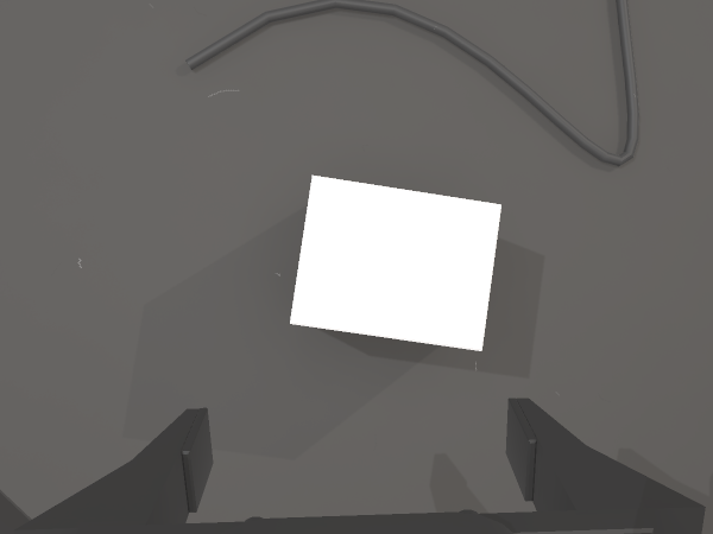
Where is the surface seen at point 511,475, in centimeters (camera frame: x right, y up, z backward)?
(7.3, -9.8, -31.0)

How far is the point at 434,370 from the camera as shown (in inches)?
12.20

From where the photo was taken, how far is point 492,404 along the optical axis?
311mm

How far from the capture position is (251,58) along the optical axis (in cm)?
31.2

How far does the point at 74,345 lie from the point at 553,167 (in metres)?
0.238

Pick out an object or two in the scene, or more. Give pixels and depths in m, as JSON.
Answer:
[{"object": "block", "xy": [396, 264], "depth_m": 0.244}]

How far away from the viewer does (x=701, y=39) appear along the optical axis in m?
0.325

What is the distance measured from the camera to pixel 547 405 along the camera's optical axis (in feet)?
1.024

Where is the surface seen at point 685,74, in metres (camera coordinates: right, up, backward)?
(0.161, 0.095, -0.323)

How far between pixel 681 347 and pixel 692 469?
58 mm

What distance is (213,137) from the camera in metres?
0.309

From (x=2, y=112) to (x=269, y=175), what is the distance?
0.125m

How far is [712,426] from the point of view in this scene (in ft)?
1.037

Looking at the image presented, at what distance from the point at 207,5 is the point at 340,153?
0.094 m

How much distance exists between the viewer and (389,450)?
1.007 ft
